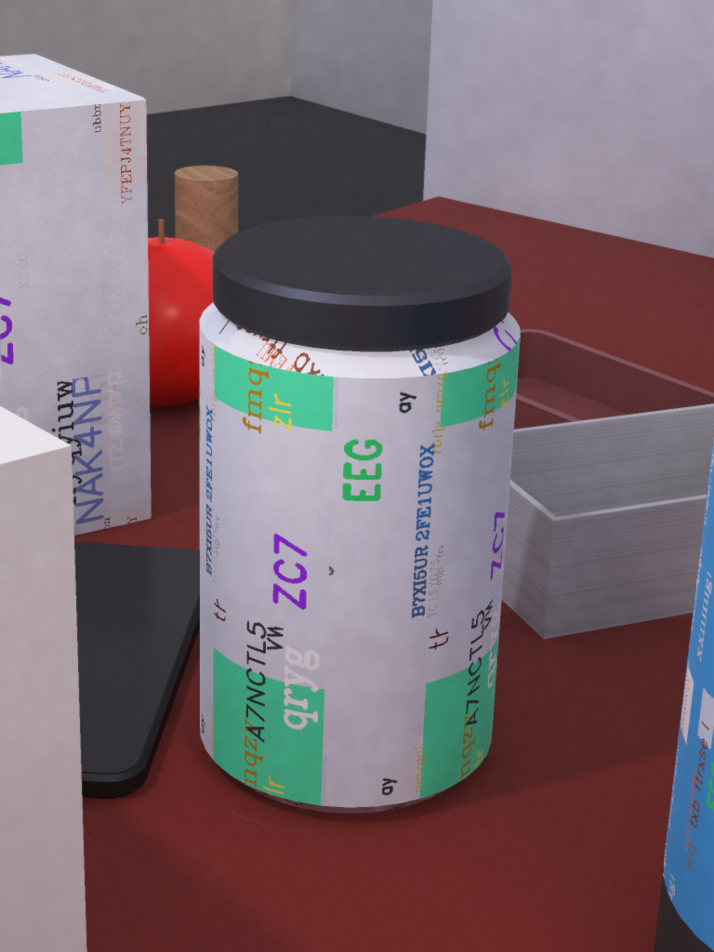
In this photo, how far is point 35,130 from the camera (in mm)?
614

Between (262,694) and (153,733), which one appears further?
(153,733)

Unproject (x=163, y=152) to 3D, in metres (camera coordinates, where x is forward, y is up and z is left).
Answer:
(4.017, 0.714, 0.427)

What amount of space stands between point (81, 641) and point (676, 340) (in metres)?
0.430

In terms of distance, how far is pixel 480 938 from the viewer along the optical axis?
1.529 ft

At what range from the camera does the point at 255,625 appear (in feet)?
1.627

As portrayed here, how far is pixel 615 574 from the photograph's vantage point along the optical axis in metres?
0.619

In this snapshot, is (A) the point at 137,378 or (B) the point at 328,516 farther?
(A) the point at 137,378

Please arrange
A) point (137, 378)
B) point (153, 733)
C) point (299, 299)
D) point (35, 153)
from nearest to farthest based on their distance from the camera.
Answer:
point (299, 299) → point (153, 733) → point (35, 153) → point (137, 378)

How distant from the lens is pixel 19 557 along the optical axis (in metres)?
0.315

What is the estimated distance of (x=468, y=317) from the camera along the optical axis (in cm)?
46.7

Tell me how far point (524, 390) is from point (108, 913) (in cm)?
41.7

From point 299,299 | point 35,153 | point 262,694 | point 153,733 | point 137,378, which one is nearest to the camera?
point 299,299

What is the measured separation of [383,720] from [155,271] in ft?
1.066

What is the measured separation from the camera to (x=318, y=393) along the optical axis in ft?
1.516

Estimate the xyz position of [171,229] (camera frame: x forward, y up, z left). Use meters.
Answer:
(3.438, 0.466, 0.350)

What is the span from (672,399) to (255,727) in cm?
33.9

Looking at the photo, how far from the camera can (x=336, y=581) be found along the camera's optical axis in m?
0.481

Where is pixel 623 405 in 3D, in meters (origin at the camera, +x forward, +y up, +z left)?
(0.810, 0.031, -0.118)

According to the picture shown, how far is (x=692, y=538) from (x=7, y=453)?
36.1cm

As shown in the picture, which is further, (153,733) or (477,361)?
(153,733)

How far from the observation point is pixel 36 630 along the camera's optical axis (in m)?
0.323

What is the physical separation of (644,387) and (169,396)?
0.207 m
